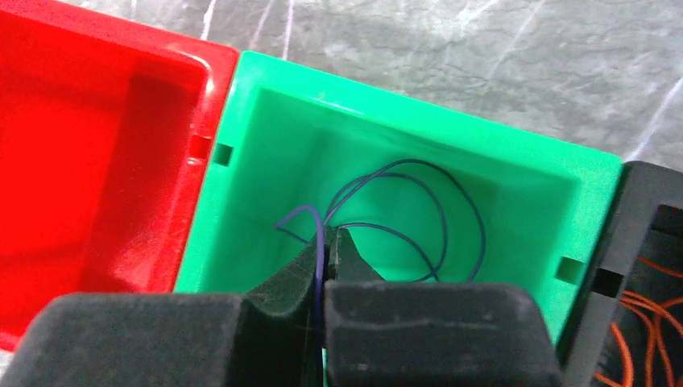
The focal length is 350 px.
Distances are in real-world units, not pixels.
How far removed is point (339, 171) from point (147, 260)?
129mm

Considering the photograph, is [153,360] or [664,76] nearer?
[153,360]

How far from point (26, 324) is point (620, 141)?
0.318m

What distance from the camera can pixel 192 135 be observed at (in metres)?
0.118

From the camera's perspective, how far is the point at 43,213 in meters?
0.183

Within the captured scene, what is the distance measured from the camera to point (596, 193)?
0.321 ft

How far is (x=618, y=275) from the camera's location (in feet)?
0.317

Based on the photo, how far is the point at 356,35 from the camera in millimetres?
187

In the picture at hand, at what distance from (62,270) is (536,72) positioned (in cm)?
28.5

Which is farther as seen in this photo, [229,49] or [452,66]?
[452,66]

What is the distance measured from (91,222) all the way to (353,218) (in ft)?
0.536

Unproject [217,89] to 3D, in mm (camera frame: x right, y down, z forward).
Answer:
(-44, -34, 117)

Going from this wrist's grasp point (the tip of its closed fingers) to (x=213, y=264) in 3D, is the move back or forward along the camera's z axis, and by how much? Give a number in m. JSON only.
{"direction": "back", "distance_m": 0.029}

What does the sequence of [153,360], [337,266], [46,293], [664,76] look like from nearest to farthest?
[153,360]
[337,266]
[664,76]
[46,293]

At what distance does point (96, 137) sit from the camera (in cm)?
19.8

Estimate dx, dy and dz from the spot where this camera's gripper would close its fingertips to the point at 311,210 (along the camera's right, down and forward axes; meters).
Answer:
(-0.014, -0.009, 0.037)

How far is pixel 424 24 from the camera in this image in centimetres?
18.1

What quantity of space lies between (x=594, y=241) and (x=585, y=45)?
119 millimetres

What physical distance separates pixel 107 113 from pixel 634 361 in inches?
11.99

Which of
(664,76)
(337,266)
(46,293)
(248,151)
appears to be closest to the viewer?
(337,266)

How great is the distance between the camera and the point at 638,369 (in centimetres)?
16.4

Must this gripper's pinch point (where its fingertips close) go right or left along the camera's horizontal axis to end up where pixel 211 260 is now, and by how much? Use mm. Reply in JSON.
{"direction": "left", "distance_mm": 41}

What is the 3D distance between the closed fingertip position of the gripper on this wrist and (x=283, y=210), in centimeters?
3.9

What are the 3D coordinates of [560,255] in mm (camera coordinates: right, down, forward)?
(62, 18, 100)

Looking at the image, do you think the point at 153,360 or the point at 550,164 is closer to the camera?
the point at 153,360

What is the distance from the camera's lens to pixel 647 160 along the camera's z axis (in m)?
0.165

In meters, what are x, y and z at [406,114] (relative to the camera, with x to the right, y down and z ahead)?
(0.018, -0.023, 0.105)
